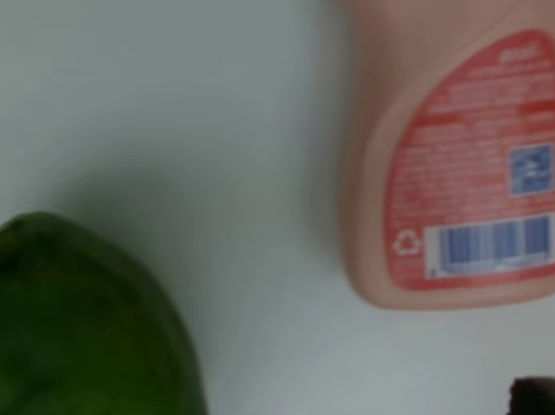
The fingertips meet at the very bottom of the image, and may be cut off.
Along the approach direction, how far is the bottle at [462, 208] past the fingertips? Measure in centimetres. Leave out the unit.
6.0
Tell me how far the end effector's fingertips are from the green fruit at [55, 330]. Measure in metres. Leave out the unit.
0.050
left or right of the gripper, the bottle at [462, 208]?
right
